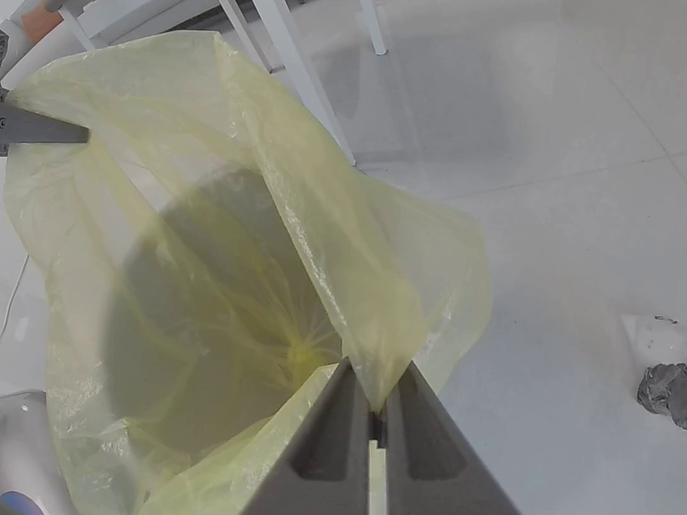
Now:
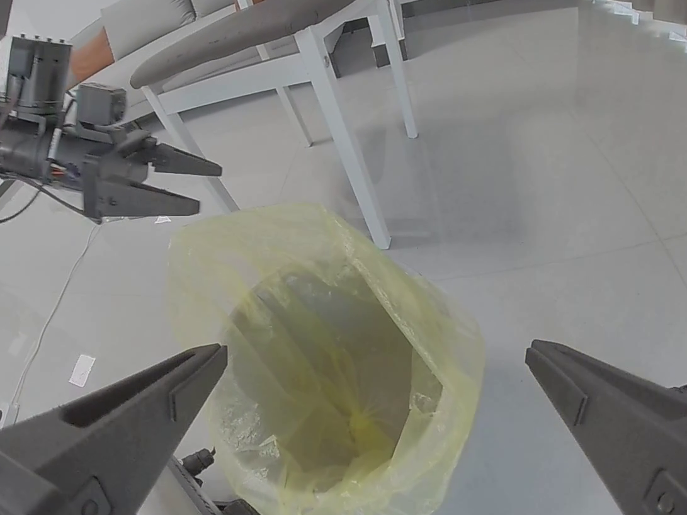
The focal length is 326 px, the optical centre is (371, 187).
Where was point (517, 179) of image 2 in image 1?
[500, 90]
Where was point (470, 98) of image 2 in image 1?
[446, 12]
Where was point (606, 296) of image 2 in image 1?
[612, 219]
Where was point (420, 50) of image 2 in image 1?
out of view
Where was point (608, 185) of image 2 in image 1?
[606, 96]
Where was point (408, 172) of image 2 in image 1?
[376, 90]
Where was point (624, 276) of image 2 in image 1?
[631, 196]
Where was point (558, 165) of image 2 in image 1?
[547, 75]
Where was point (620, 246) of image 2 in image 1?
[624, 162]
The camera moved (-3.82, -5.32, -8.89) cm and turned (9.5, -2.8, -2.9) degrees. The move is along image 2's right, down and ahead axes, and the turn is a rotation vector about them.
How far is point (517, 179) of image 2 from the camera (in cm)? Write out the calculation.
Same point in image 1: (500, 90)
Lens distortion: too large to triangulate
Depth ≈ 66.9 cm
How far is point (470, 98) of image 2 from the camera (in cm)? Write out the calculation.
Same point in image 1: (446, 12)
Lens distortion: too large to triangulate
Depth ≈ 97.0 cm
